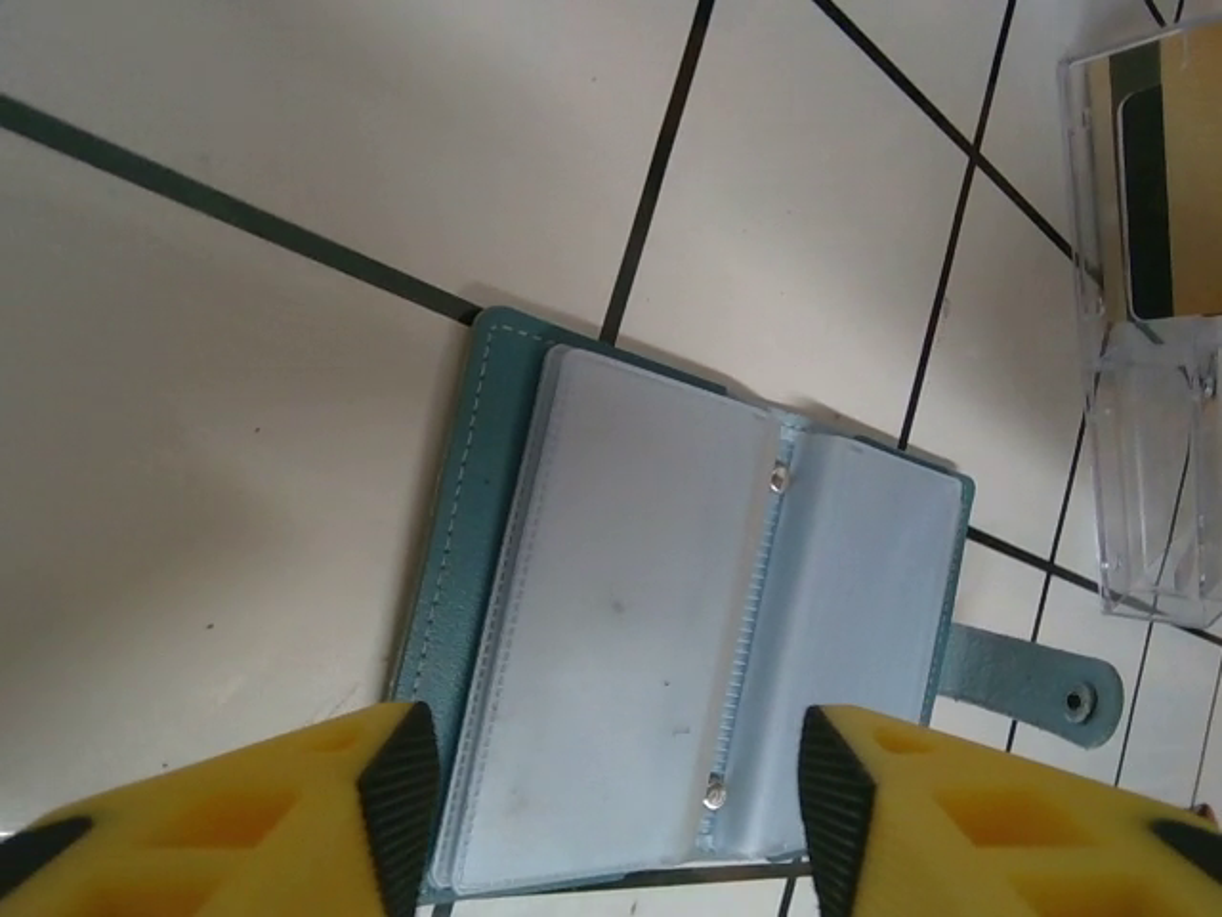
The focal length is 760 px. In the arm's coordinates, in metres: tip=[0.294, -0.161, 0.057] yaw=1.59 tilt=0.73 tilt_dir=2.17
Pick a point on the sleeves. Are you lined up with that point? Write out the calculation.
Sleeves: pixel (632, 631)
Where the gripper would land, going straight down: (472, 650)
Offset right in the image ≈ 0.032 m
Offset up in the image ≈ -0.002 m
Image right, in the arm's axes = (cos(yaw), sin(yaw)) = (cos(1.59), sin(1.59)) = (-0.019, 1.000)
Image up, in the arm's axes = (-sin(yaw), cos(yaw)) = (-1.000, -0.019)
Move = offset right × image right + offset up × image up = 0.032 × (-0.019, 1.000) + (-0.002) × (-1.000, -0.019) = (0.001, 0.032) m
Goal = tip + move = (0.294, -0.161) + (0.001, 0.032) = (0.295, -0.129) m
Distance to move = √(0.001² + 0.032²) = 0.032 m
Lined up (within 0.02 m)? 0.032 ≥ 0.02, so no
